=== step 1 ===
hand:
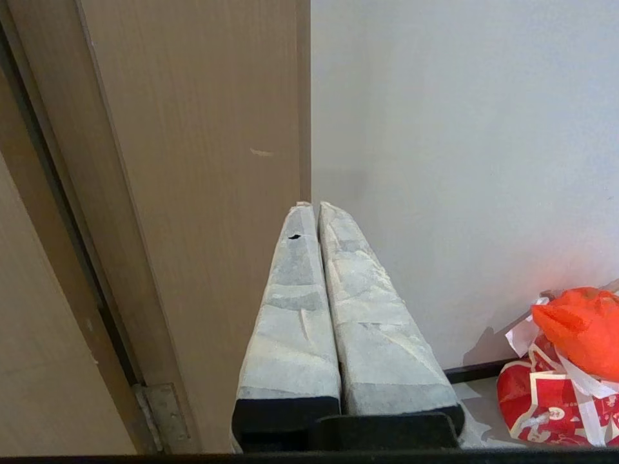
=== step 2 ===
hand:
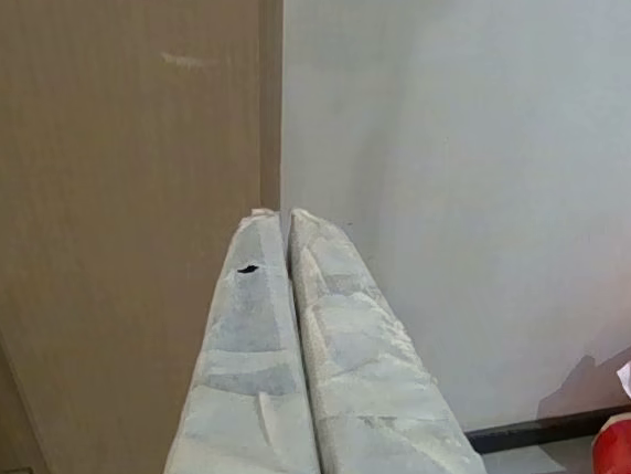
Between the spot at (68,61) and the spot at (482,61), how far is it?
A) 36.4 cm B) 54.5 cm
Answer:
A
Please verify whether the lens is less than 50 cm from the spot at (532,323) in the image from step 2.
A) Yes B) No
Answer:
B
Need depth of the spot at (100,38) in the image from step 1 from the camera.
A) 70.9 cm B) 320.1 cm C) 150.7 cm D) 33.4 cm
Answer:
D
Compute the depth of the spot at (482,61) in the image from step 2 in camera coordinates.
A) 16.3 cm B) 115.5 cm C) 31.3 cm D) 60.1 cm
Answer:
D
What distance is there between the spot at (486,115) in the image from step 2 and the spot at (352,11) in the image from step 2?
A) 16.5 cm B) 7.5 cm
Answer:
A
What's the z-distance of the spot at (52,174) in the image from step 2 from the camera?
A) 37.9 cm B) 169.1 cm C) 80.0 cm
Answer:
A
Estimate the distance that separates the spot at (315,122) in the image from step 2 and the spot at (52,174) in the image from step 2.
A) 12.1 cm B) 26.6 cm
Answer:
B
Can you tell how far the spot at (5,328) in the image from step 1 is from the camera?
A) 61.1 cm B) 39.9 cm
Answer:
B
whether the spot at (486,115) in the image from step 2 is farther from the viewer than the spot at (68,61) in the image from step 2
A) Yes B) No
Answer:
A
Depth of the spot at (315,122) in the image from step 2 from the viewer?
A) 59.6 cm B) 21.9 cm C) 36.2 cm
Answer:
A
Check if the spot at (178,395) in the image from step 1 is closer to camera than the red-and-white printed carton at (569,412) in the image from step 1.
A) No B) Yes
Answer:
B
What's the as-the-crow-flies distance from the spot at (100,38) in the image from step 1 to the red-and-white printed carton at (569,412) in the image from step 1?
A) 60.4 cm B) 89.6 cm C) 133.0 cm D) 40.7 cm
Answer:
B
